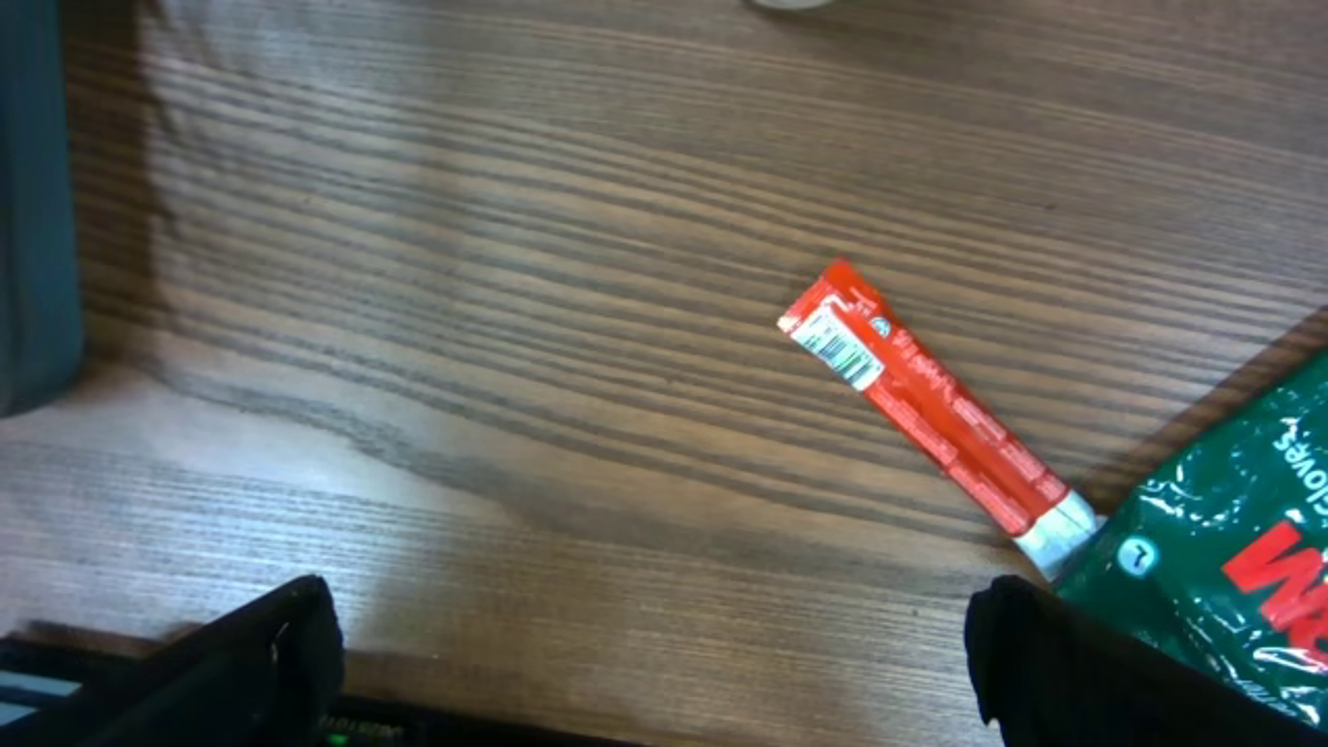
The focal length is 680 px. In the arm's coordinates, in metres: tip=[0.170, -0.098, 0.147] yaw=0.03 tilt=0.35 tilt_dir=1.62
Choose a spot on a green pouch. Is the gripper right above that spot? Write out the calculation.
Green pouch: at (1196, 571)
Going straight down, the gripper lands at: (665, 421)
Gap right in the image: about 0.198 m
Gap up in the image: about -0.054 m
Image right, in the arm's axes = (cos(yaw), sin(yaw)) = (cos(0.03), sin(0.03)) = (1.000, 0.030)
Image up, in the arm's axes = (-sin(yaw), cos(yaw)) = (-0.030, 1.000)
Move = gap right * image right + gap up * image up = 0.198 * (1.000, 0.030) + (-0.054) * (-0.030, 1.000) = (0.200, -0.048) m
Target = tip + move = (0.170, -0.098) + (0.200, -0.048) = (0.370, -0.146) m
Distance to move = sqrt(0.200^2 + (-0.048)^2) = 0.206 m
Lined up (within 0.02 m)? 0.206 >= 0.02, so no
